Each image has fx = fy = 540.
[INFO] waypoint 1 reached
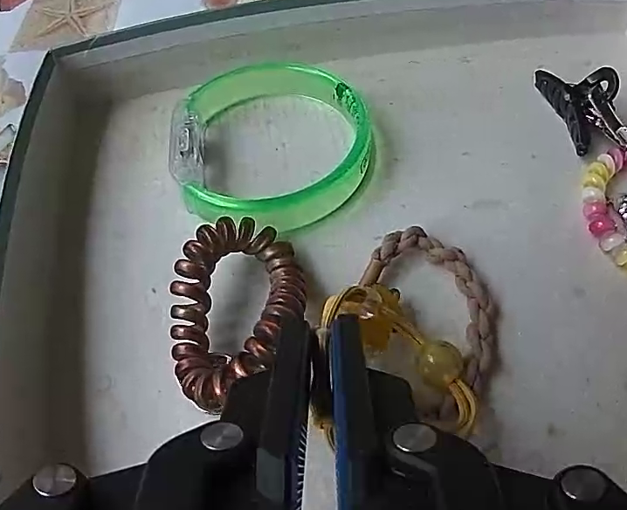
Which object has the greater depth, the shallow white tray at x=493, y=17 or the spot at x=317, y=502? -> the shallow white tray at x=493, y=17
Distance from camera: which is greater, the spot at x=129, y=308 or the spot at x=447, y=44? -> the spot at x=447, y=44
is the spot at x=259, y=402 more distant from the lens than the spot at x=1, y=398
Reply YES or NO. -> NO
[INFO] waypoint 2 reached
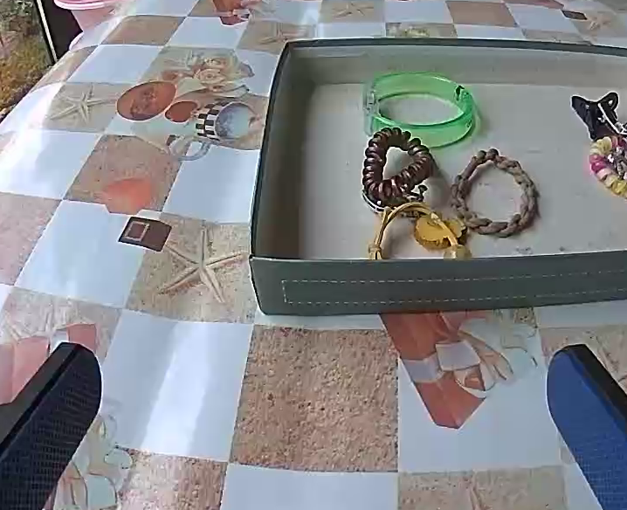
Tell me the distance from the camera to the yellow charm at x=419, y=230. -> approximately 26.0 centimeters
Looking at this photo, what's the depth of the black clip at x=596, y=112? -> approximately 31.0 centimeters
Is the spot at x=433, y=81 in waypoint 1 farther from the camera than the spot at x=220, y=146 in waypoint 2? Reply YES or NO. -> NO
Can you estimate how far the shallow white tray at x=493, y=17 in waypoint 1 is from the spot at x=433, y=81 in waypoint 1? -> approximately 4.8 centimeters
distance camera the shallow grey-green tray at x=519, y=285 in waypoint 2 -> approximately 22.1 centimeters
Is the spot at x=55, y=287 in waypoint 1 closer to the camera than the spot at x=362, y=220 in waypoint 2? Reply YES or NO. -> YES
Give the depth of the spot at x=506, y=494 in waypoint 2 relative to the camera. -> approximately 17.6 centimeters
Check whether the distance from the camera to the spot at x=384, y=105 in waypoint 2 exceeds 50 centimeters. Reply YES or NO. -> NO
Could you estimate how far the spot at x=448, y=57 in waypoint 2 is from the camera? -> approximately 35.8 centimeters
